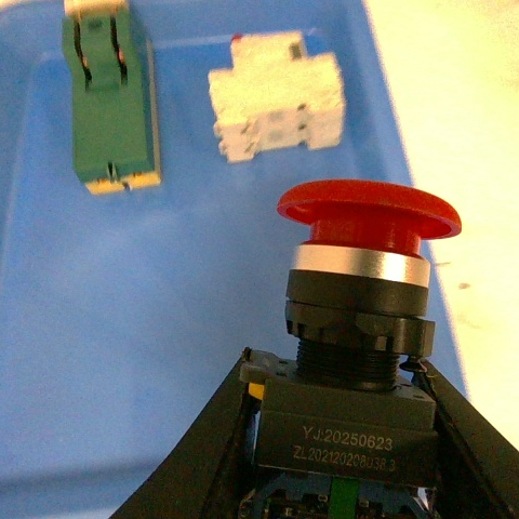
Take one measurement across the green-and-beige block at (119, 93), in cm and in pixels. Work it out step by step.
Physical size ≈ 4.8 cm
Edges: (71, 98), (154, 90)
Size in the image = √((154 − 71)² + (98 − 90)²) = 83 px
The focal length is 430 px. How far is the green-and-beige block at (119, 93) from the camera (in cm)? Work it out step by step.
Depth = focal length × physical size / size in the image = 430 × 4.8 / 83 = 24.9 cm
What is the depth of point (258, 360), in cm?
8.9
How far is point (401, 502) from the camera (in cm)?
7.5
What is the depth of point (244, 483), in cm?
7.9
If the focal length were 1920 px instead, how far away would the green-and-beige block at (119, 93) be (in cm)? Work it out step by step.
Depth = focal length × physical size / size in the image = 1920 × 4.8 / 83 = 111.0 cm
